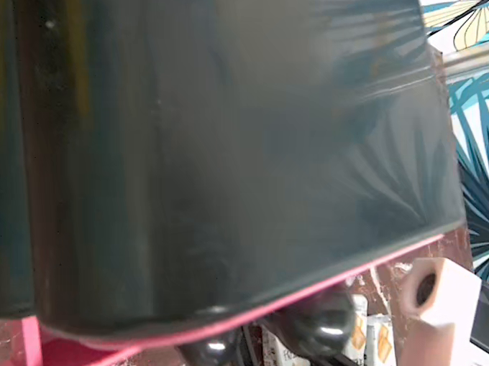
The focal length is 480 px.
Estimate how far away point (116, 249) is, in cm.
10.5
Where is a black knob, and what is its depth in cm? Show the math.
Location: (311, 324)
Endpoints: (282, 341), (355, 312)
Size in the image = √((355 − 282)² + (341 − 312)²) = 79 px
Real size ≈ 2.7 cm
Distance from the camera = focal length × real size / size in the image = 480 × 2.7 / 79 = 16.4 cm
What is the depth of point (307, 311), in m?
0.167
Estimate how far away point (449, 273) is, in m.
0.242
